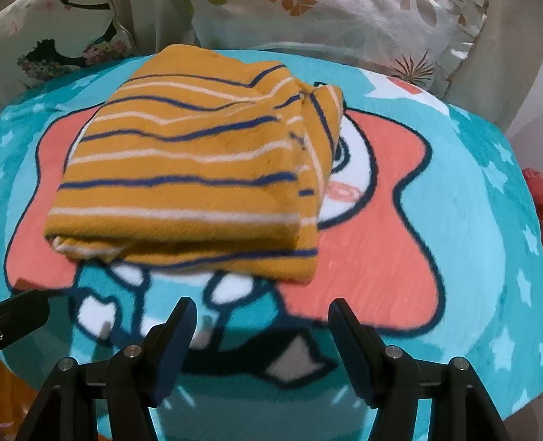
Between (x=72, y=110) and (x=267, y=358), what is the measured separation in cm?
41.9

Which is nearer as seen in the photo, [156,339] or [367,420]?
[156,339]

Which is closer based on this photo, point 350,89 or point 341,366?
point 341,366

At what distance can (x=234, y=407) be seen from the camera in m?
0.13

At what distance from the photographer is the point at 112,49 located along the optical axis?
0.32m

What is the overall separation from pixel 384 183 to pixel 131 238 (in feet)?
0.71

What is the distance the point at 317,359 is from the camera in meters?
0.15

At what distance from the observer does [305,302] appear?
16.5 centimetres

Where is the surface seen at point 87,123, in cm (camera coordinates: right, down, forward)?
(-24.3, -13.6, 24.7)

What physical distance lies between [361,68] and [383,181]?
0.23 meters

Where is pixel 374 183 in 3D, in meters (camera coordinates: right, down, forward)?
(0.097, -0.036, 0.219)

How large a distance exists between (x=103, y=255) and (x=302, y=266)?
0.14 meters

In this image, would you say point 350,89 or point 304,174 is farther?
point 350,89

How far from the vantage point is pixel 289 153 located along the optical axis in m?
0.13

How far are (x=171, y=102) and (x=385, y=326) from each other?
235 millimetres

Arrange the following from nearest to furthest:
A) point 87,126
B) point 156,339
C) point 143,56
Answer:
1. point 156,339
2. point 87,126
3. point 143,56

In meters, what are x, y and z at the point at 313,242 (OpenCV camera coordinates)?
(0.027, 0.014, 0.160)

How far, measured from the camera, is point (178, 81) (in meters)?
0.18

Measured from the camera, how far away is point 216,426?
0.12m

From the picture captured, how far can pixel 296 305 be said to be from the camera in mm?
163

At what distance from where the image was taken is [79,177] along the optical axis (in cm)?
14.1

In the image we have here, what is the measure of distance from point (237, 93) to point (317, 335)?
19.5 centimetres

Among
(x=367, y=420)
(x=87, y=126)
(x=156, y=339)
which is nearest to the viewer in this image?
(x=156, y=339)
